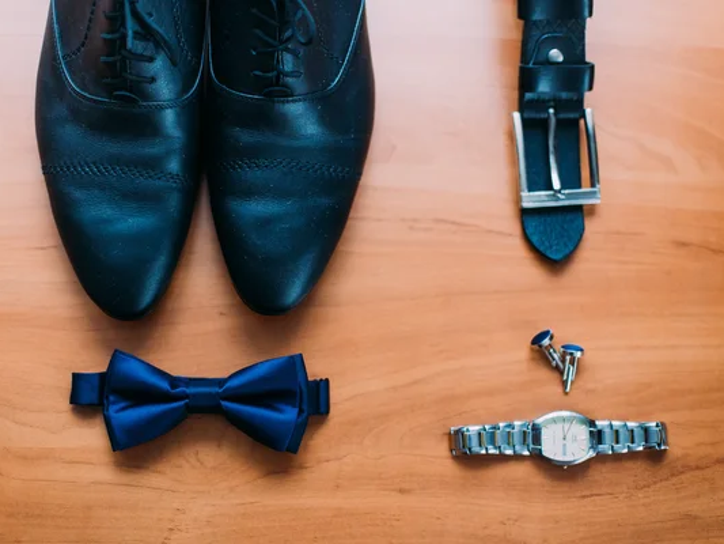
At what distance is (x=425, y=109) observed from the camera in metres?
0.74

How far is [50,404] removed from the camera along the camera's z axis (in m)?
0.67

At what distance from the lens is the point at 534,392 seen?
28.2 inches

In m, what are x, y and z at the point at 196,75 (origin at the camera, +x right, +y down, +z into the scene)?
(-0.14, -0.17, 0.67)

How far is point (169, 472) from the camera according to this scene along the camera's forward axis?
2.21 feet

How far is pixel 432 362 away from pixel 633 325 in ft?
0.65

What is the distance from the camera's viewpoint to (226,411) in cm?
65

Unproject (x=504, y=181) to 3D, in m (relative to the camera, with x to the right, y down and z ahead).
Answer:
(0.14, -0.09, 0.74)

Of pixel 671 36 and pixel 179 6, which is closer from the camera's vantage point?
pixel 179 6

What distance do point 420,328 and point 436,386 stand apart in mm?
55

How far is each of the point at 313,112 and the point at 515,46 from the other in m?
0.23

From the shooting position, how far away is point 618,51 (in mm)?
769

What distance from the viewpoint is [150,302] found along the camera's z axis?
0.64m

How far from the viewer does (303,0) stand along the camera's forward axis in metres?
0.66

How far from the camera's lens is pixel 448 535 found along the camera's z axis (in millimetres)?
694

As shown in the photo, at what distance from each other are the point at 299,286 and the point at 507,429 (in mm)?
228

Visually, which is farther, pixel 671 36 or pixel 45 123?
pixel 671 36

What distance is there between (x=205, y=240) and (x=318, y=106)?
0.51ft

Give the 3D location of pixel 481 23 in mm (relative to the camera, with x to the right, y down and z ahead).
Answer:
(116, -240, 756)

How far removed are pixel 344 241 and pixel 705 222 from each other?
35 centimetres
